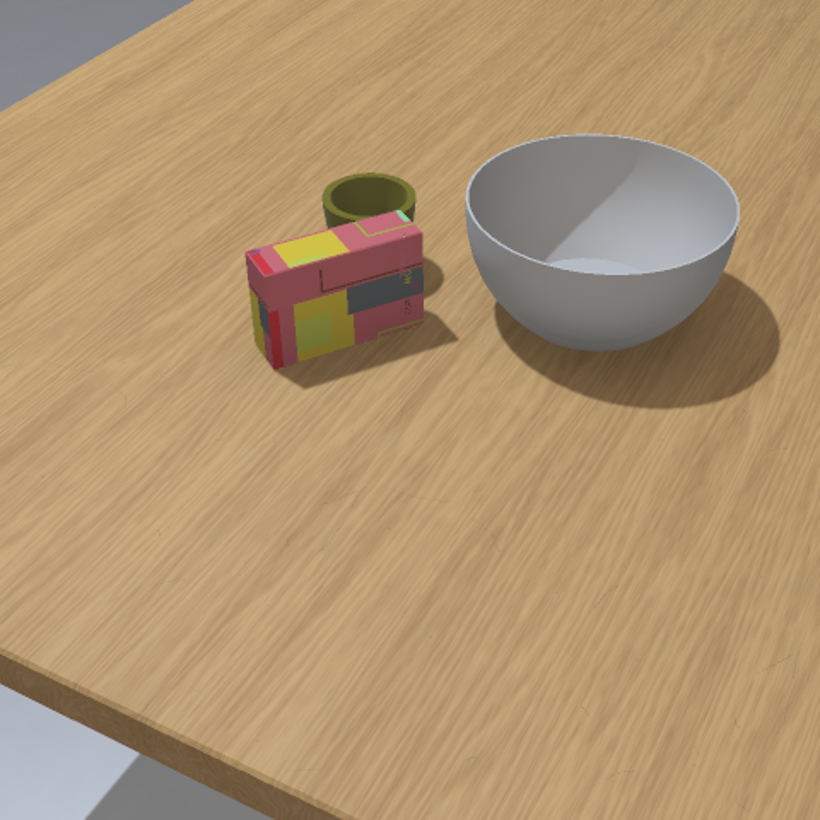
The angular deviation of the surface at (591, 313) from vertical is 13 deg.
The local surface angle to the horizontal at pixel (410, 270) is 90 deg.
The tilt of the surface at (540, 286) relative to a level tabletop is 85 deg.
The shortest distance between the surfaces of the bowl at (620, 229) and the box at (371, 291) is 2.7 centimetres.
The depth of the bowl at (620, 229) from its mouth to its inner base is 7.2 centimetres.
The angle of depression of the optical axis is 40 deg.
